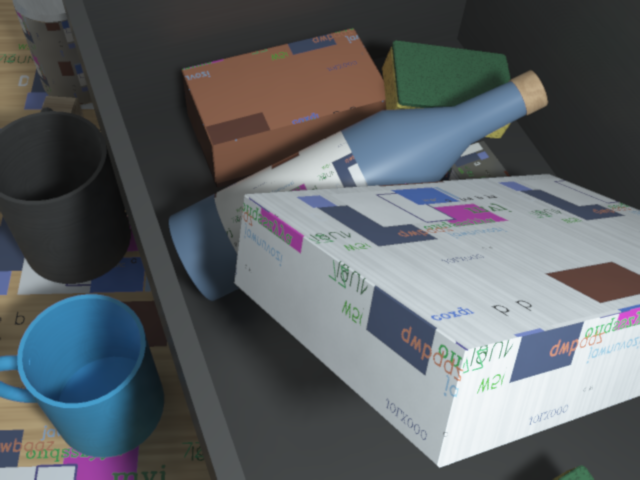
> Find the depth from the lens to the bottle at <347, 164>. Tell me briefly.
I'd estimate 554 mm.
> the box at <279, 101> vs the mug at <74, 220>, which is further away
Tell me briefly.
The box, I'd say.
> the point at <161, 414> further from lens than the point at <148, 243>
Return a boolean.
true
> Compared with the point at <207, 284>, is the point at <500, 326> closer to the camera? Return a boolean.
true
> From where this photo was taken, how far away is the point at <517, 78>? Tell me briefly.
It's roughly 573 mm from the lens.
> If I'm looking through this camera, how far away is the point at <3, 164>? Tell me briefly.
Its depth is about 587 mm.
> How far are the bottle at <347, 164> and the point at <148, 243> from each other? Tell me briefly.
My estimate is 205 mm.
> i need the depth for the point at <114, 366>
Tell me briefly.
About 583 mm.
